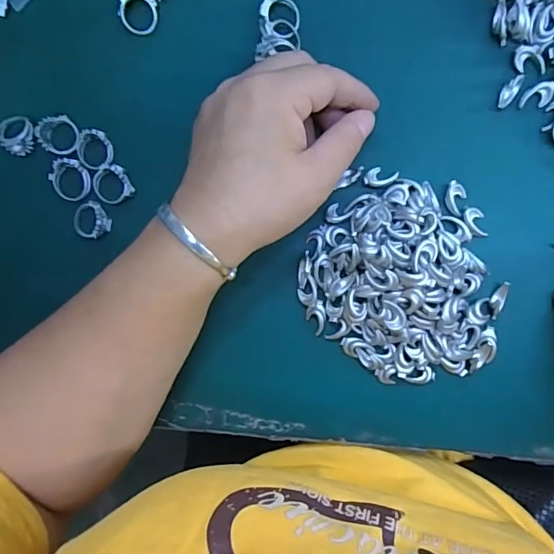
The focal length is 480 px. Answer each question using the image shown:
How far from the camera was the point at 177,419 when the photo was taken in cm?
29.7

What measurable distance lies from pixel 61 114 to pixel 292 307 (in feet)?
0.578

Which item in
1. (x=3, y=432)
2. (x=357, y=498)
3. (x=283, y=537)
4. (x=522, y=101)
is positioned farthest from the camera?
(x=522, y=101)

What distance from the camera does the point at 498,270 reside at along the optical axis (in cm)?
27.1

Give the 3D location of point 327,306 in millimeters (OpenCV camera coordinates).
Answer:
(31, 18, 281)

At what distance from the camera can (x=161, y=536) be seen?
0.572 feet

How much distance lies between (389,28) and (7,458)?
306 millimetres

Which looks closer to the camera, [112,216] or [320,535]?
[320,535]

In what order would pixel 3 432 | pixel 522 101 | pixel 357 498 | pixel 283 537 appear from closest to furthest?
1. pixel 283 537
2. pixel 357 498
3. pixel 3 432
4. pixel 522 101

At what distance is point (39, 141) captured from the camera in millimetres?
295

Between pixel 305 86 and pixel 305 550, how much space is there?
0.201 metres

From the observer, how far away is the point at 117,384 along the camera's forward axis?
233 mm

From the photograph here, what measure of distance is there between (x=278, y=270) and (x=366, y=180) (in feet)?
0.237

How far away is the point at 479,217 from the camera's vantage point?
27.1 cm

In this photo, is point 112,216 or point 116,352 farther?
point 112,216

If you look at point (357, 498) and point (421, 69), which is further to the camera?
point (421, 69)

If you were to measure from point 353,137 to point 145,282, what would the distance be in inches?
5.01

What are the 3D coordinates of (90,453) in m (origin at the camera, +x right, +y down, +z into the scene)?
(-0.095, 0.091, 0.242)

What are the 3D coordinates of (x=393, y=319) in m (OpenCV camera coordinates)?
(0.066, 0.025, 0.264)

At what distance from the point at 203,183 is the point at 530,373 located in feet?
0.703

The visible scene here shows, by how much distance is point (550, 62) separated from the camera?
26.5 cm

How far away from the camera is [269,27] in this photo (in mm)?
272

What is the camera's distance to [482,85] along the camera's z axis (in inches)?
10.69
